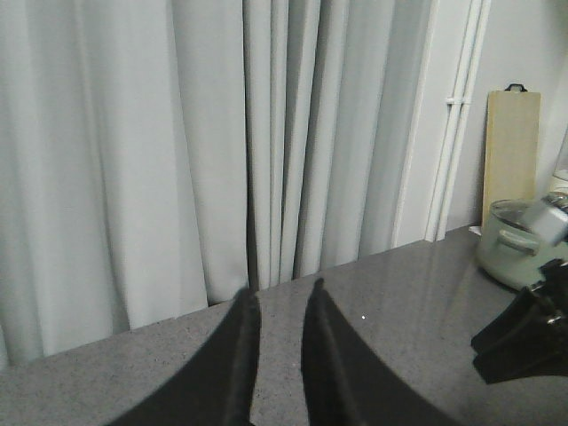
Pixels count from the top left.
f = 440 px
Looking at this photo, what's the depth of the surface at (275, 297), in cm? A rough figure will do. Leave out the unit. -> 77
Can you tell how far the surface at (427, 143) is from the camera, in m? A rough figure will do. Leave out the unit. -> 0.99
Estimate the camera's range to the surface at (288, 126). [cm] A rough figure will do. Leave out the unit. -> 74
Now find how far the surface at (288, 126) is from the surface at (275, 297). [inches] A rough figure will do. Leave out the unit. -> 12
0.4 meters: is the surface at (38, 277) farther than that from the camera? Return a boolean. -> True
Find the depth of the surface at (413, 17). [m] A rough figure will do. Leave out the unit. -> 0.86
